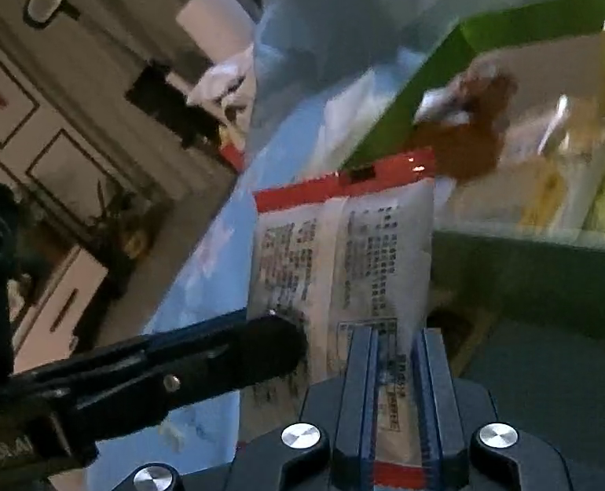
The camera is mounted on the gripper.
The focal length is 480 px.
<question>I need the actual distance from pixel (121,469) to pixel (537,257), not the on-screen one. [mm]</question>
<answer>about 395 mm</answer>
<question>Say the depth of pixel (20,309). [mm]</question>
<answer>about 1904 mm</answer>
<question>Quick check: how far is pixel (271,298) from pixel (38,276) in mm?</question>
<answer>about 2340 mm</answer>
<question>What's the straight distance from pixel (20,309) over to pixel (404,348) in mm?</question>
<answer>about 2227 mm</answer>
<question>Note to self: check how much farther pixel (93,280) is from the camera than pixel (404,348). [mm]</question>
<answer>about 1991 mm</answer>
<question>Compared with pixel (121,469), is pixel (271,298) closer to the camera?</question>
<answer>yes</answer>
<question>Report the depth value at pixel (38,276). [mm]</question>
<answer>about 2106 mm</answer>
